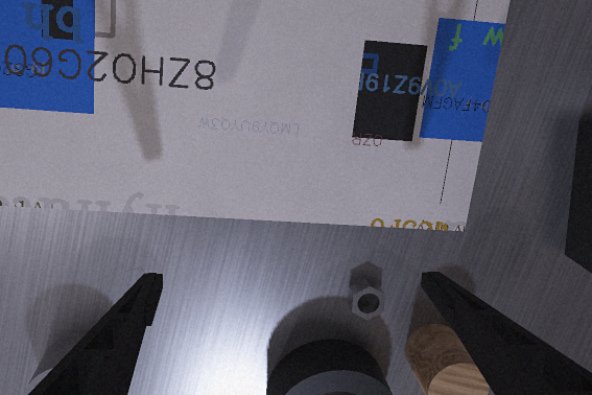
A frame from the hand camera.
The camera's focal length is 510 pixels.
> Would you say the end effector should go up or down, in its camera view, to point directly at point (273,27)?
Up.
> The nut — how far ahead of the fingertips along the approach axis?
0.03 metres.
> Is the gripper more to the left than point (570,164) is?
Yes.
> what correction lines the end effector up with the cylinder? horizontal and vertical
Right: 0.06 metres / down: 0.04 metres.
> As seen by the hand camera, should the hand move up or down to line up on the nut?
Down.
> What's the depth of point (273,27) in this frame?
0.18 metres.
